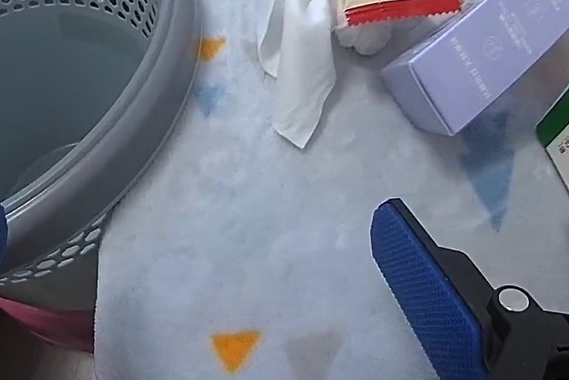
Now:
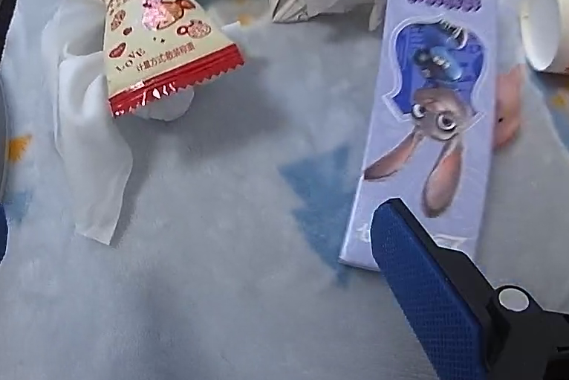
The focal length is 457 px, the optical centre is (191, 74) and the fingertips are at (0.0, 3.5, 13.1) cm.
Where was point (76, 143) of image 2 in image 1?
[298, 43]
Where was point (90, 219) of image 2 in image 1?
[291, 120]
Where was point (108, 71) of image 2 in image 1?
out of view
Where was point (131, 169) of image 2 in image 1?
[334, 84]
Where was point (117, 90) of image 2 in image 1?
[355, 4]
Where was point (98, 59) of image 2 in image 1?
out of view
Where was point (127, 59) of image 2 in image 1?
out of view
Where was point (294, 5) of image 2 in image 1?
out of view
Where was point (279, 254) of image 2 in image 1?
[447, 189]
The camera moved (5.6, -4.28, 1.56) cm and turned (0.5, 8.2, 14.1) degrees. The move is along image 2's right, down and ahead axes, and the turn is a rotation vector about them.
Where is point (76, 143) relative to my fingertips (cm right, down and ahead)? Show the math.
Same point in image 1: (298, 43)
Lens distortion: small
Without the rotation = (298, 43) rotated by (-0.5, -8.2, -14.1) degrees = (221, 31)
Disparity in x = 221 − 76 = 145 px
Pixels from centre = 221 − 191 = 30 px
Depth = (focal length × move right − pixels from centre × move ahead) ÷ disparity = (457 × 5.6 − 30 × 1.56) ÷ 145 = (2559.2 − 46.8) ÷ 145 = 2512.4 ÷ 145 = 17.3 cm
Right of the camera ≈ -4.5 cm
Down from the camera ≈ 2.7 cm
From the fingertips = (right, down, depth) − fingertips = (-4.5, 2.7, 17.3) − (0.0, 3.5, 13.1) = (-4.5, -0.8, 4.2) cm
Would closing now pinch that exact spot? no
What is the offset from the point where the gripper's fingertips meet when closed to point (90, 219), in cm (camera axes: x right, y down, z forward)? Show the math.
Same point in image 1: (291, 120)
Lens distortion: small
Without the rotation = (291, 120) rotated by (-0.5, -8.2, -14.1) degrees = (233, 106)
Disparity in x = 233 − 90 = 143 px
Pixels from centre = 233 − 191 = 42 px
Depth = (focal length × move right − pixels from centre × move ahead) ÷ disparity = (457 × 5.6 − 42 × 1.56) ÷ 143 = (2559.2 − 65.52) ÷ 143 = 2493.68 ÷ 143 = 17.4 cm
Right of the camera ≈ -4.0 cm
Down from the camera ≈ 5.8 cm
From the fingertips = (right, down, depth) − fingertips = (-4.0, 5.8, 17.4) − (0.0, 3.5, 13.1) = (-4.0, 2.3, 4.3) cm
Would closing now pinch that exact spot? no
